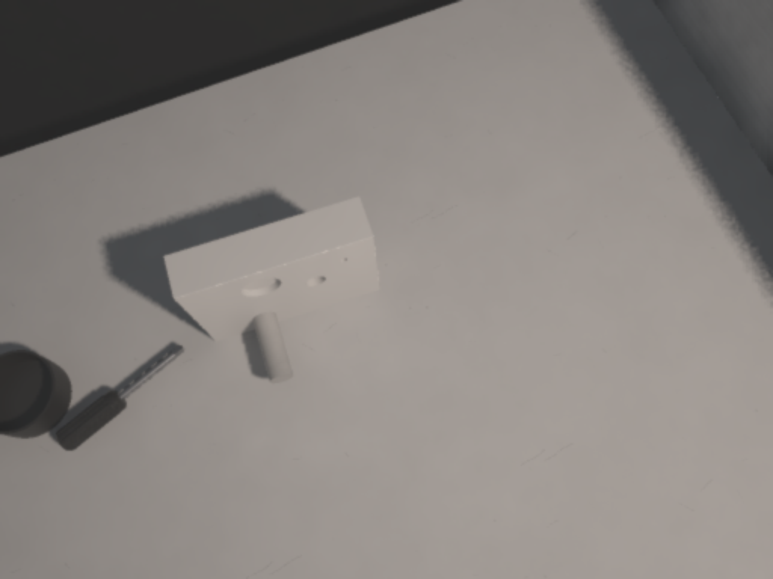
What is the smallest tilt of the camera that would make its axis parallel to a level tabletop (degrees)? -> 70
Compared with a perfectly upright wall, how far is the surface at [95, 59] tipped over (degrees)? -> 0
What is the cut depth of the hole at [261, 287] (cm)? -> 0.6
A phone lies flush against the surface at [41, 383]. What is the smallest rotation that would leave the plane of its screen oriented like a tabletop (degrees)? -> 0
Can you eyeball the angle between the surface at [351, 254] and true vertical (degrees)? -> 0
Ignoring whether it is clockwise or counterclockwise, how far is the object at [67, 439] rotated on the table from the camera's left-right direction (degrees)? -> 41
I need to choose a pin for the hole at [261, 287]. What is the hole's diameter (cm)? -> 3.4
